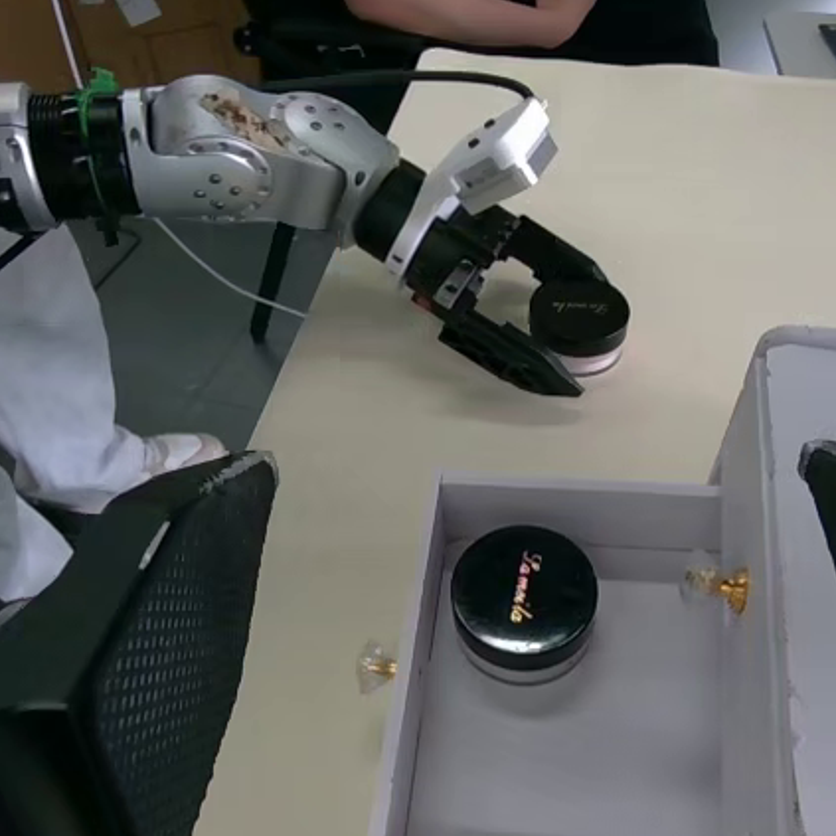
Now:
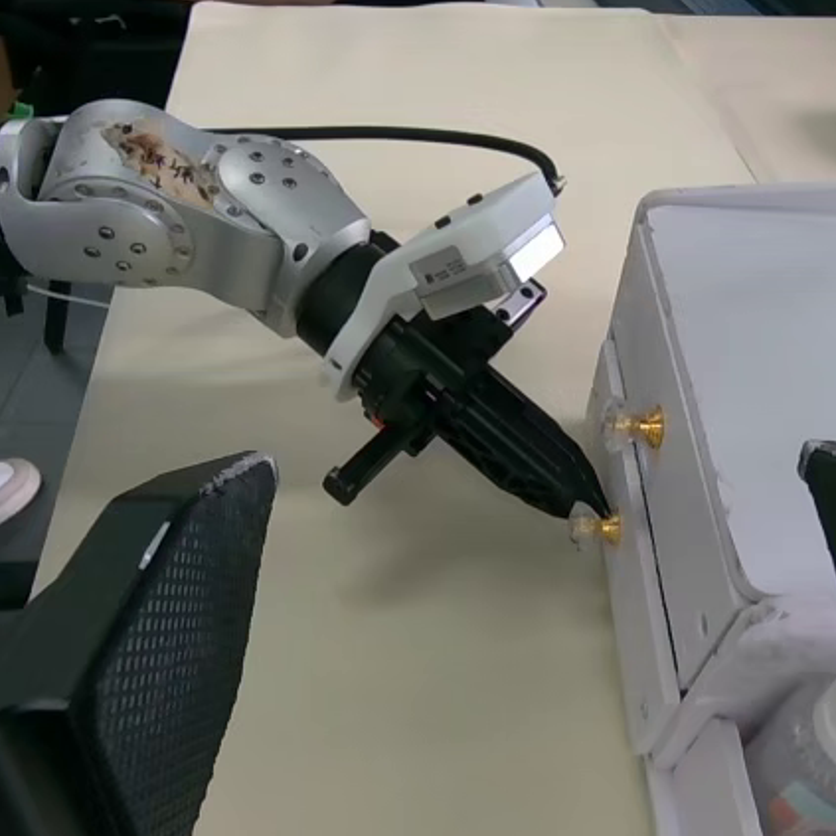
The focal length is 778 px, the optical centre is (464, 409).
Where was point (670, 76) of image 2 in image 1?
out of view
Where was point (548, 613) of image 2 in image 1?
[617, 750]
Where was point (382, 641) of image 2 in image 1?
[440, 736]
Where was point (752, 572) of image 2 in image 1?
[808, 824]
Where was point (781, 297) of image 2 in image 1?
out of view
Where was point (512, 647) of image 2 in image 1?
[570, 777]
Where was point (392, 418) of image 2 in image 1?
moved
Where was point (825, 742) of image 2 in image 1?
out of view
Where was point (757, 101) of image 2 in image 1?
out of view
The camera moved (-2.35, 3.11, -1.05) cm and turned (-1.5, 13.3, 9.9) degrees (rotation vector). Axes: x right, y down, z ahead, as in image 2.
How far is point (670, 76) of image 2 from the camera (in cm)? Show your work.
In image 1: out of view, so can't triangulate
Depth ~ 61.5 cm
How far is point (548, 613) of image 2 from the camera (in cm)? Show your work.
In image 1: (617, 750)
Lens distortion: small
Without the rotation = (617, 750) rotated by (1.5, -13.3, -9.9) degrees = (487, 703)
Disparity in y = 703 - 613 = 90 px
Pixels from centre = 703 - 409 = 294 px
Depth = (focal length * move down - pixels from centre * move ahead) / disparity = (778 * 3.11 - 294 * (-1.05)) / 90 = (2419.58 - (-308.7)) / 90 = 2728.28 / 90 = 30.3 cm
